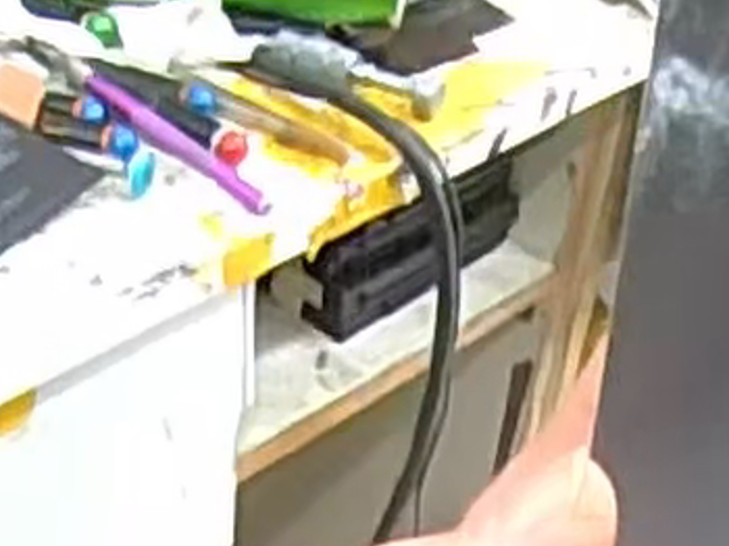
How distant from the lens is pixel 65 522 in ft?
1.928

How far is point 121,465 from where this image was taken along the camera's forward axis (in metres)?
0.602

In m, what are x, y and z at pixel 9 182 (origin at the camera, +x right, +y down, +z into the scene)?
(-0.127, -0.032, 0.562)

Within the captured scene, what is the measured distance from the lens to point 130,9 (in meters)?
0.671

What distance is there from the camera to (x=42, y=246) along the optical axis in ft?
1.807

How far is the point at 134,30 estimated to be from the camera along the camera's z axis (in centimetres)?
66.9

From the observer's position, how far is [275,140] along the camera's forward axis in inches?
24.82

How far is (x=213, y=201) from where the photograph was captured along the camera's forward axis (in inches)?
22.91

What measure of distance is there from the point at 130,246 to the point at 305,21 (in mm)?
160

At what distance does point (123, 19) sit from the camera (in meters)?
0.669

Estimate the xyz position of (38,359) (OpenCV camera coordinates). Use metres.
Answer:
(-0.108, 0.029, 0.514)

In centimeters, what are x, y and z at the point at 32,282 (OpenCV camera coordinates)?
(-11.4, 0.3, 53.5)

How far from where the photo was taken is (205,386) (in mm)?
619

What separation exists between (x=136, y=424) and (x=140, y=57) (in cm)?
16.0
